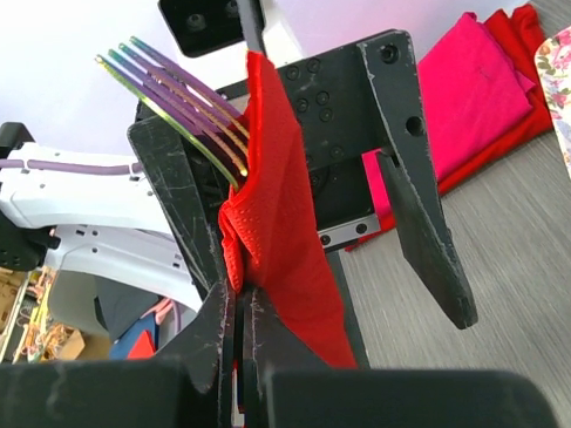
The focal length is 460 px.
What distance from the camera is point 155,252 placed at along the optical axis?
0.474m

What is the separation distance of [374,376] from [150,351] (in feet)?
2.958

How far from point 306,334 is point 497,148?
0.430 m

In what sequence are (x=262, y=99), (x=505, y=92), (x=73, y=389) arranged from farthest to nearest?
(x=505, y=92), (x=262, y=99), (x=73, y=389)

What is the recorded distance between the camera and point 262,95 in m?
0.125

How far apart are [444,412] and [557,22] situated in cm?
63.6

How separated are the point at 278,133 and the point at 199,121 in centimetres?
2.3

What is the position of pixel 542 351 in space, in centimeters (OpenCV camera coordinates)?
(21.6, 11.6, 39.5)

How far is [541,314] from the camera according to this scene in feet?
1.344

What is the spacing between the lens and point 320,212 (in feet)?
0.806

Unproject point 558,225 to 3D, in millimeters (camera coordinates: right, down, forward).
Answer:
(250, 11, 437)

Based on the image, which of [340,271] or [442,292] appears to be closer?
[442,292]

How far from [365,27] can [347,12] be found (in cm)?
3.4

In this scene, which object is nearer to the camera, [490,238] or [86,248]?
[86,248]

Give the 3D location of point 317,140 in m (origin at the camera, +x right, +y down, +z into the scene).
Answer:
(0.014, -0.034, 0.219)

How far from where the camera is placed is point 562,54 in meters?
0.517

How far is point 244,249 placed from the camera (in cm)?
12.8

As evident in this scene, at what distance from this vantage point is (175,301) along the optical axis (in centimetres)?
88.9

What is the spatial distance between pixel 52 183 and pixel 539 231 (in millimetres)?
440

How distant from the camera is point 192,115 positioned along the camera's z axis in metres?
0.134

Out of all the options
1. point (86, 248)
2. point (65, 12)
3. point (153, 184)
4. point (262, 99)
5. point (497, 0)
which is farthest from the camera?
point (497, 0)

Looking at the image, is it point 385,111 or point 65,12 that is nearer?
point 385,111

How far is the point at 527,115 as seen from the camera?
19.30 inches
